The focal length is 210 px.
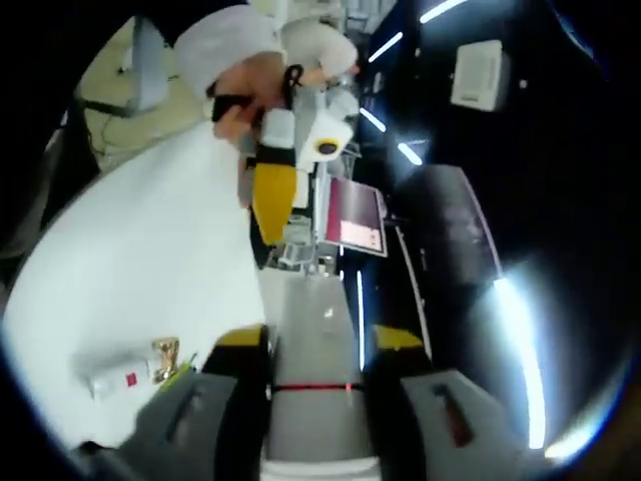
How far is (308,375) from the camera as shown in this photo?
0.075 meters

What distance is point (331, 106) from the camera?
7.19 inches

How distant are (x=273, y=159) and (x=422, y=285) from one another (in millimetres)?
3602

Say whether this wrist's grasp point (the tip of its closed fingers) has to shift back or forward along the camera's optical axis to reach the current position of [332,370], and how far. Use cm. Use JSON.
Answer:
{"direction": "back", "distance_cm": 4.9}

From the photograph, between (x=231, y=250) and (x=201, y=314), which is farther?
(x=231, y=250)

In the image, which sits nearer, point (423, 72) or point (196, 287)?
point (196, 287)

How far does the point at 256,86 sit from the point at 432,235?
0.701 meters

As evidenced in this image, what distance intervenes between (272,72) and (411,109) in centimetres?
468.2

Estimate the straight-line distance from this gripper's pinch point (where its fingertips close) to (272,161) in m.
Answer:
0.116

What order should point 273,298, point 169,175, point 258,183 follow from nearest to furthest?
1. point 258,183
2. point 169,175
3. point 273,298

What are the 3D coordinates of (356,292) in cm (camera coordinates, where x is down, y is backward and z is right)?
(143.4, -532.6, 95.9)

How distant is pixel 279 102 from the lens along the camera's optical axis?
0.516ft

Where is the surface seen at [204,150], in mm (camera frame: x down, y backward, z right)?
(-131, -264, -173)

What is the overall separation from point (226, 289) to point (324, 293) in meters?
0.366

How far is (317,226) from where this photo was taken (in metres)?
0.665

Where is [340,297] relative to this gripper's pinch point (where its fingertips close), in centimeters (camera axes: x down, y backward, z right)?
(-1.6, -0.7, 0.2)

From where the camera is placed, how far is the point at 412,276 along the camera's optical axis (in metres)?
3.384

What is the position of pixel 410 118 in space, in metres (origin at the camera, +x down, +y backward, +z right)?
(-2.488, -3.596, 1.900)

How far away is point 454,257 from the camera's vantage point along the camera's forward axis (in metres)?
0.603

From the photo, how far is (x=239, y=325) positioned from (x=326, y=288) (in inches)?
19.28

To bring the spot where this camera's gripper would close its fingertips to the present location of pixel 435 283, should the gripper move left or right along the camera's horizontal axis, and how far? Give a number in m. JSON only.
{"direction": "right", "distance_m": 0.353}

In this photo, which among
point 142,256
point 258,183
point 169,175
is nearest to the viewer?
point 258,183

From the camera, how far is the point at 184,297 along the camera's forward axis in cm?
25.7

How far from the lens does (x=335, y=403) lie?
0.060m

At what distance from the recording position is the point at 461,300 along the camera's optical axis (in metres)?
2.179

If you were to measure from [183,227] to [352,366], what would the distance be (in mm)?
272

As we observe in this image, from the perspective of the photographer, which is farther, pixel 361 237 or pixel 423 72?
pixel 423 72
